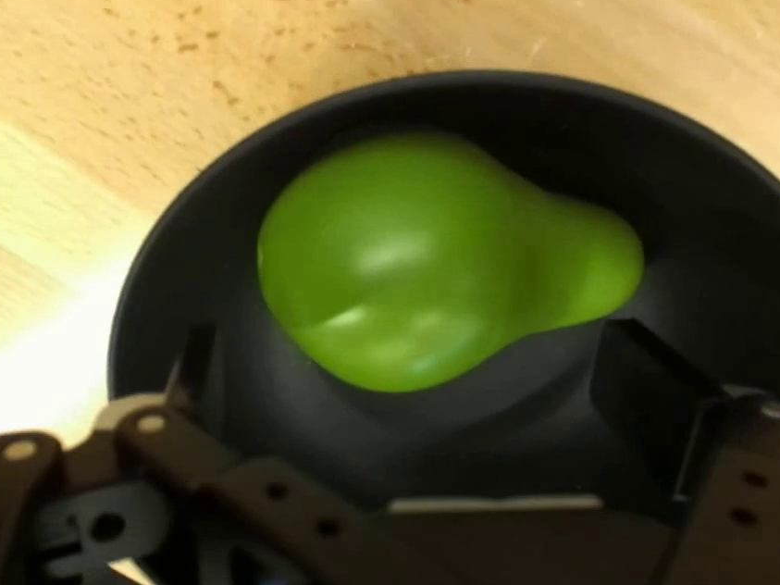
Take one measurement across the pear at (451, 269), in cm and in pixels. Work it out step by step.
Real span ~ 5.1 cm
Edge pixels: (396, 133), (488, 358)
Span in the image = sqrt((488 - 396)**2 + (358 - 133)**2) = 243 px
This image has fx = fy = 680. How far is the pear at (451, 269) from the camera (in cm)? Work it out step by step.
Distance from the camera = focal length * real span / span in the image = 680 * 5.1 / 243 = 14.3 cm
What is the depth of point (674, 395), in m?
0.127
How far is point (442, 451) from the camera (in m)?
0.235
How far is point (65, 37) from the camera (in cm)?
19.6
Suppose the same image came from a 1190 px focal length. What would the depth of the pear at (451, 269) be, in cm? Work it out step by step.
Distance from the camera = focal length * real span / span in the image = 1190 * 5.1 / 243 = 25.0 cm
